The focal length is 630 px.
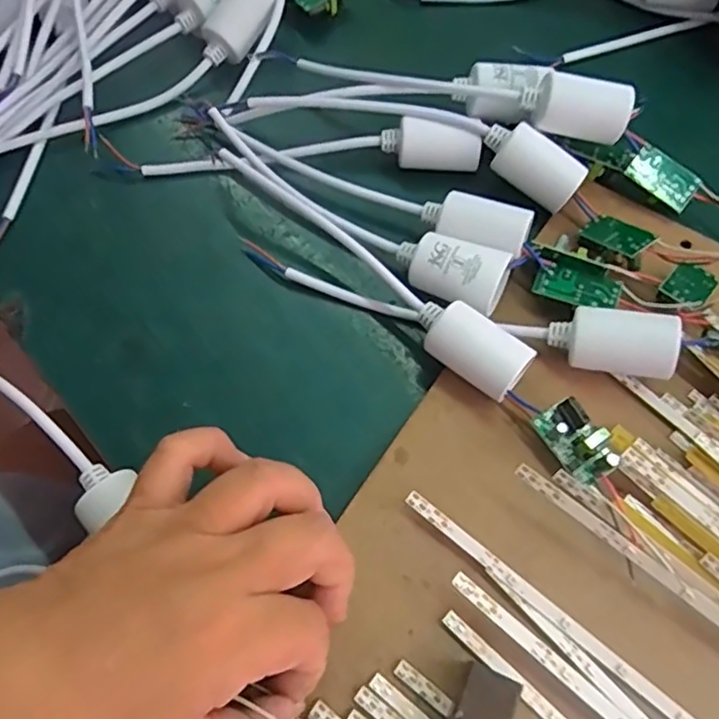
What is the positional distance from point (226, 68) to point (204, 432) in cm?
25.0

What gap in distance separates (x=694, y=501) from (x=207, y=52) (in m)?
0.35

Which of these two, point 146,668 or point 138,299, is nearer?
point 146,668

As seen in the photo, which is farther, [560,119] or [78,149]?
[78,149]

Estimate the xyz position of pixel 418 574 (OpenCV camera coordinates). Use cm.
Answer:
(2.4, 8.8, 25.6)

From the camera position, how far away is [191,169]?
1.158 ft

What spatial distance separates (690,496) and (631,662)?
6.9 cm

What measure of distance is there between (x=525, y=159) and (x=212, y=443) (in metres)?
0.21

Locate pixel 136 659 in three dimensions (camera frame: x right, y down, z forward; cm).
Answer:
(-6.4, 8.7, 18.1)

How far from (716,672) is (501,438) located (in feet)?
0.39

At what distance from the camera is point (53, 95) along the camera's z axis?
0.36m

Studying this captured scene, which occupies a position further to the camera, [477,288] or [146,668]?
[477,288]

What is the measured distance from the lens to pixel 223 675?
0.19m

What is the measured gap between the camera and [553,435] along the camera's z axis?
26.8 cm

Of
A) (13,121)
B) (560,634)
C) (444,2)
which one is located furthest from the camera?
(444,2)

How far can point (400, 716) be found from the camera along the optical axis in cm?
23.4

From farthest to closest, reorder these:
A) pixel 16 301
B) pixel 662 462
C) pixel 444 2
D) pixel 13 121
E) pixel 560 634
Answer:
pixel 444 2, pixel 13 121, pixel 16 301, pixel 662 462, pixel 560 634

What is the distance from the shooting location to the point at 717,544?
0.25 meters

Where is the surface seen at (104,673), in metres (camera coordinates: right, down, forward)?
(-0.073, 0.090, 0.179)

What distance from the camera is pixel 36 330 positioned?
31.1 cm

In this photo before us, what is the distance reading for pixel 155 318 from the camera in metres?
0.31

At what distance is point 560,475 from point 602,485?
0.069 feet

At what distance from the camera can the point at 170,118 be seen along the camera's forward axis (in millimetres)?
368
